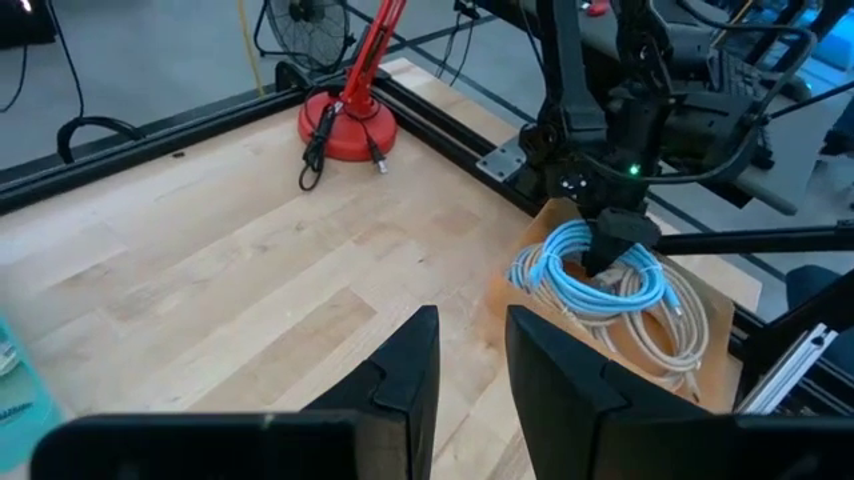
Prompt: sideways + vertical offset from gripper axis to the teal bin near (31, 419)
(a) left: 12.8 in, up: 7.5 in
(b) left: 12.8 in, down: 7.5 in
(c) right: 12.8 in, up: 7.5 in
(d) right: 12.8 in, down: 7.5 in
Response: (b)

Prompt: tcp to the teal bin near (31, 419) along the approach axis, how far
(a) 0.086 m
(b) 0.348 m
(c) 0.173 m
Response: (c)

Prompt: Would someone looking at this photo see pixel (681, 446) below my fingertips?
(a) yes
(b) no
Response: (a)

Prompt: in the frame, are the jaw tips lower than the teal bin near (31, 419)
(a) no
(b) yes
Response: (a)

